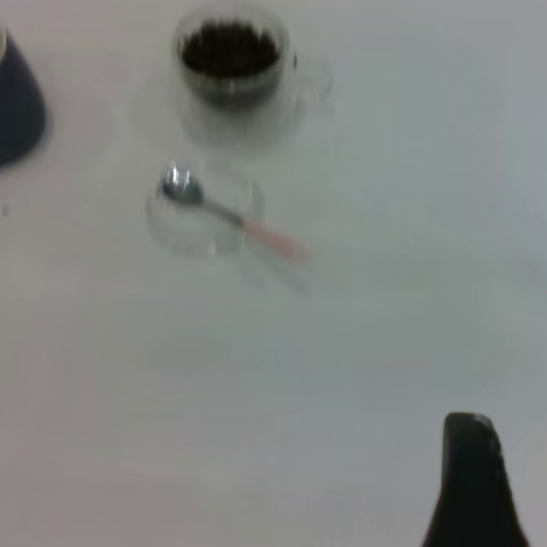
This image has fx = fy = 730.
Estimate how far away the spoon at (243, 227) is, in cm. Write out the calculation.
Actual size ≈ 12.6 cm
Edges: (165, 176), (293, 260)
Size in the image = √((293 - 165)² + (260 - 176)²) = 153 px
Distance from the camera = focal length · actual size / size in the image = 730 · 12.6 / 153 = 60.1 cm
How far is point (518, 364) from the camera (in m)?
0.52
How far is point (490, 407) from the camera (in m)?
0.50
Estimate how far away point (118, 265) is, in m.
0.55
